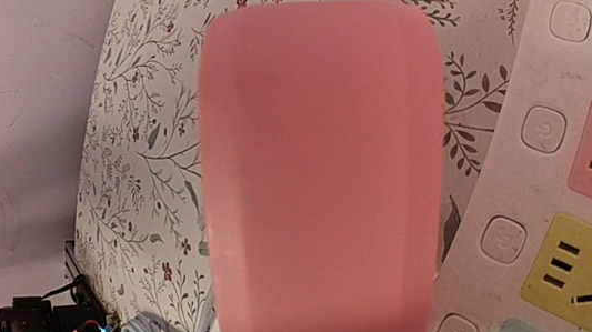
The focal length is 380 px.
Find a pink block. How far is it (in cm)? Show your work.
Position in the image: (322, 126)
Endpoints: (206, 204), (439, 204)
Size in the image = 439 - 206 = 233 px
True size ≈ 3.0 cm
Depth = focal length × true size / size in the image = 380 × 3.0 / 233 = 4.9 cm
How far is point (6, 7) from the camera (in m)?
0.45
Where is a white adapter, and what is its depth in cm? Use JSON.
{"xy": [559, 252], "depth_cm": 10.7}
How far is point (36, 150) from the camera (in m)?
0.53
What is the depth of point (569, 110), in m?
0.11
